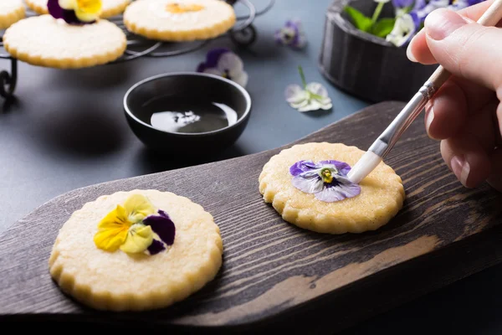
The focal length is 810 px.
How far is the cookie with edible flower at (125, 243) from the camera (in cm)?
34.4
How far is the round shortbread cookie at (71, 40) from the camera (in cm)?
48.7
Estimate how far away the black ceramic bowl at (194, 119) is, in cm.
46.3
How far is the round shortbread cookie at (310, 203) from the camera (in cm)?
38.4
